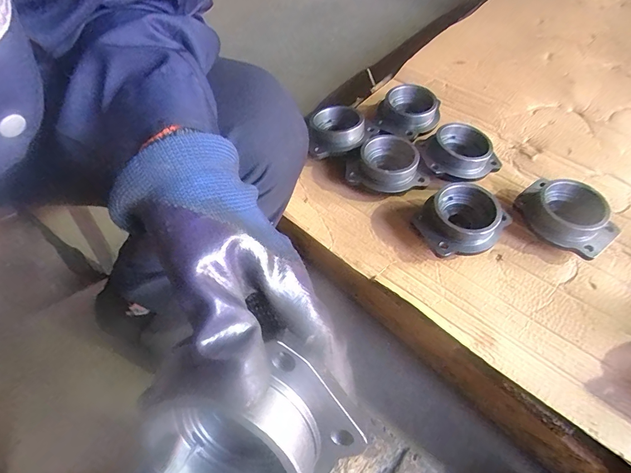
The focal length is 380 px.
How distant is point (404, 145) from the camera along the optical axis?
22.39 inches

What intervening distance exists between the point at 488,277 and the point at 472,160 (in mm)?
168

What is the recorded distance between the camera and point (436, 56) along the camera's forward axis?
31.37 inches

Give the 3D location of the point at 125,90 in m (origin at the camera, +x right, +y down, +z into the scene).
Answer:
(-0.107, -0.083, 0.213)

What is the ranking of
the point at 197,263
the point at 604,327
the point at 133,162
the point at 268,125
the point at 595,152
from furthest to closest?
the point at 595,152
the point at 604,327
the point at 268,125
the point at 133,162
the point at 197,263

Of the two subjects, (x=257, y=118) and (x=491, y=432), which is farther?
(x=491, y=432)

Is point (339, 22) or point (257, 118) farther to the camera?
point (339, 22)

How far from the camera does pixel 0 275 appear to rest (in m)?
0.599

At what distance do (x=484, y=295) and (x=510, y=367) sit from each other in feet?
0.298

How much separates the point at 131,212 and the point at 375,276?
0.357 meters

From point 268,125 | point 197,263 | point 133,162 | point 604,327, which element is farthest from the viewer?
point 604,327

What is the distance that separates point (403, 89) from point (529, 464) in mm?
577

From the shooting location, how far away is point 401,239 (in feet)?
1.748

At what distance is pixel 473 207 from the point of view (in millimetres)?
520

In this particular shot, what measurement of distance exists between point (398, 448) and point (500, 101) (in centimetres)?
64.1

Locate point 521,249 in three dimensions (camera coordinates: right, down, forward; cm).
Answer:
(28.2, 1.7, 51.7)

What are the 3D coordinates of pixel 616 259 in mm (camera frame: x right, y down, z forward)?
(405, 30, 509)

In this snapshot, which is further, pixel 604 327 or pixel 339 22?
pixel 339 22

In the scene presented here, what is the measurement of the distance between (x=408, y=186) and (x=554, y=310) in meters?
0.248

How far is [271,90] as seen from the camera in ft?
0.946

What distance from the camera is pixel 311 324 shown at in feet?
0.598

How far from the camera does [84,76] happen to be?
0.221 metres

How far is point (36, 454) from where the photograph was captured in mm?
526
